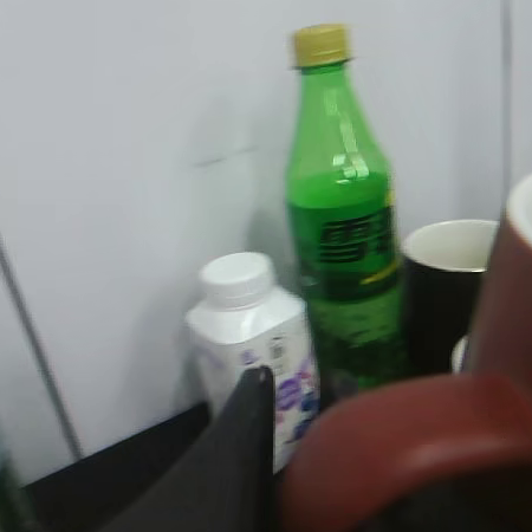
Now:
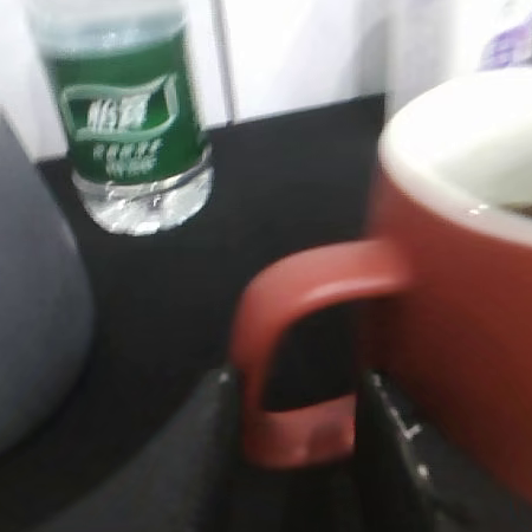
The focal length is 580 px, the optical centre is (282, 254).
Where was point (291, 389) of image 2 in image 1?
out of view
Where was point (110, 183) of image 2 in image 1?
out of view
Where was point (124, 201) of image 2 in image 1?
out of view
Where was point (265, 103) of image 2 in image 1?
[109, 433]
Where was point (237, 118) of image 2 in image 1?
[84, 453]
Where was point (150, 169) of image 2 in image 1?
out of view
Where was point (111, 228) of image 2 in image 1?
out of view
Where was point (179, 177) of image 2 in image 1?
out of view
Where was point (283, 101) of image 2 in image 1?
[126, 426]
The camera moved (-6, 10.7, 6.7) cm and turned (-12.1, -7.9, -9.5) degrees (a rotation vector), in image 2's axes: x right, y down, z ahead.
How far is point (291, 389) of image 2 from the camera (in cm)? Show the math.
In image 1: out of view, so can't triangulate
Estimated depth ≈ 17.8 cm
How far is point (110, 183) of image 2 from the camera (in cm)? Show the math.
In image 1: out of view, so can't triangulate
Estimated depth ≈ 23.9 cm
